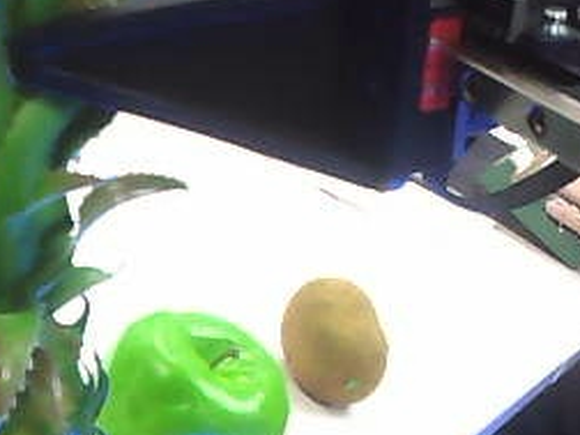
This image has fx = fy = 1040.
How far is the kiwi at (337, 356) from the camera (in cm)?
54.8
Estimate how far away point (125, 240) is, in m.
0.62
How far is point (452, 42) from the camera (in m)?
0.21
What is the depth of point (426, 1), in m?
0.21
